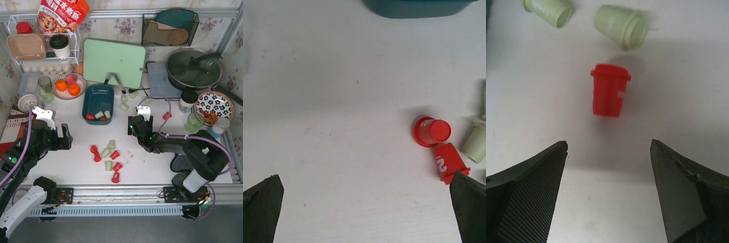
Work out how far the surface at column 360, row 22 is from the camera's viewpoint. Reply in plain English.
I'd say 36.1 cm.
How far back from the lens is the white tabletop at column 319, row 104? Reply in plain English.
That's 34.3 cm.
How far from the camera would you say the surface at column 280, row 129 is? Reply in plain English.
Close to 33.4 cm.
Is the surface at column 474, row 120 at less than 15 cm from the camera?
Nope
What distance separates the surface at column 449, row 204 from the camera? Reply in plain English.
I'd estimate 35.2 cm.
Please report the distance between the lens and the surface at column 328, row 25. Reply in plain English.
The surface at column 328, row 25 sits about 35.5 cm away.
Quick check: how far is the surface at column 328, row 25 from the white tabletop at column 319, row 104? Reply in plain English.
Just about 10.0 cm.
